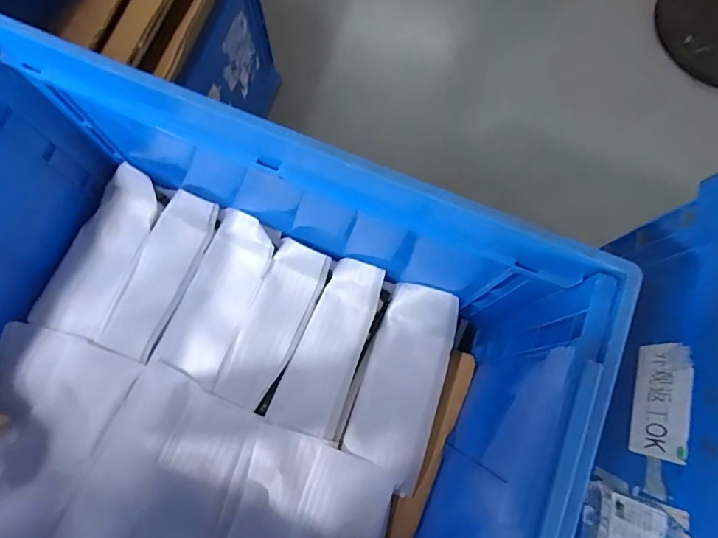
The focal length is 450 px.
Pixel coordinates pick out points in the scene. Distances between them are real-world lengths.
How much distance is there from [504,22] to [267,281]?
1.53 meters

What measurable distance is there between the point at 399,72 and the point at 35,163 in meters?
1.54

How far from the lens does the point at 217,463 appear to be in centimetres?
54.8

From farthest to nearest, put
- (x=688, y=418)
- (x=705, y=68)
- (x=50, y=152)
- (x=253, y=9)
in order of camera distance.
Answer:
(x=705, y=68), (x=253, y=9), (x=50, y=152), (x=688, y=418)

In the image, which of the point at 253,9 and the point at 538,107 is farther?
the point at 538,107

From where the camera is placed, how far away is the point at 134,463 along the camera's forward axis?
54.3cm

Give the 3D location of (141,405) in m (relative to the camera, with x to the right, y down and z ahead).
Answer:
(-0.273, 0.171, 0.562)

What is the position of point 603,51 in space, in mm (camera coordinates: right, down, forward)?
(880, -784, 1615)

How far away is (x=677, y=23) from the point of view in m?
1.47

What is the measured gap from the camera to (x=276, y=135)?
1.161ft

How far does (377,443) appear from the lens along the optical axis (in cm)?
57.3

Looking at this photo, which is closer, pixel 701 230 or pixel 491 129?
pixel 701 230

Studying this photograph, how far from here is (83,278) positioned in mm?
612

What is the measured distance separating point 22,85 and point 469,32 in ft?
5.27

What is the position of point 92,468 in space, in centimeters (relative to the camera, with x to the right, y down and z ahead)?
(-32.0, 24.0, 53.9)

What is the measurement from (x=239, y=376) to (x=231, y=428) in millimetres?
63

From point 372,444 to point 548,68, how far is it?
1.66 metres

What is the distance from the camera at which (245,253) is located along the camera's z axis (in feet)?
1.98

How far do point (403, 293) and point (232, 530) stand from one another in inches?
13.82

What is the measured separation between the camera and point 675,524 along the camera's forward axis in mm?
369

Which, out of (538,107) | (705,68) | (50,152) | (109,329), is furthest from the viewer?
(538,107)

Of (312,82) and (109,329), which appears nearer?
(109,329)

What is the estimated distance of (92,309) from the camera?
604 mm
